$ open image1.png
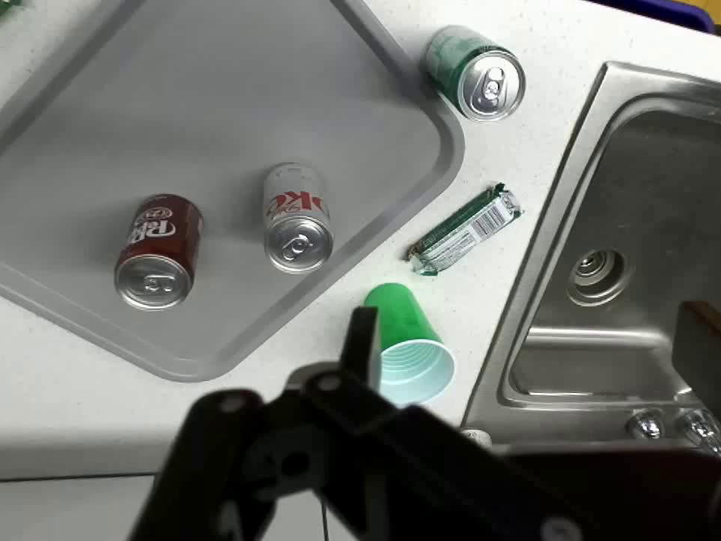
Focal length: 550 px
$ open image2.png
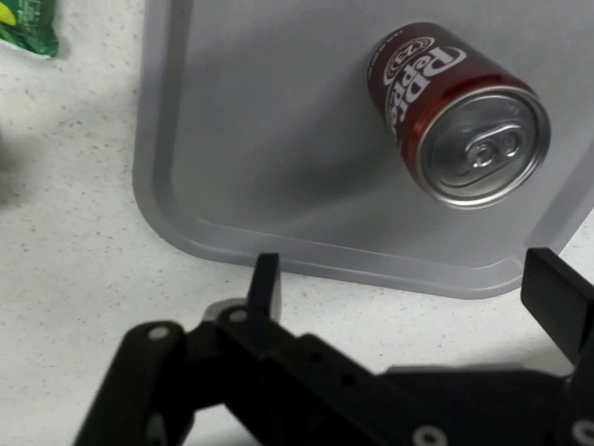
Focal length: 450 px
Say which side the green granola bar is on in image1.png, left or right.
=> Right
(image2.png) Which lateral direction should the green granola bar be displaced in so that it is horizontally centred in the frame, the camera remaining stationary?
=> Right
